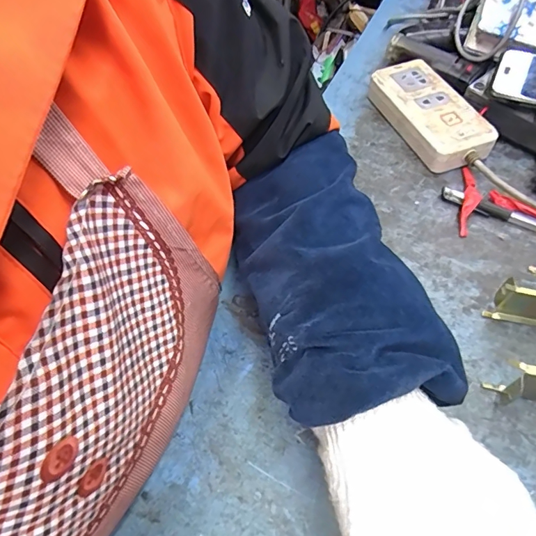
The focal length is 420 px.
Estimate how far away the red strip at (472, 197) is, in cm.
39.8
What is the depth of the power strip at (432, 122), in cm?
46.1
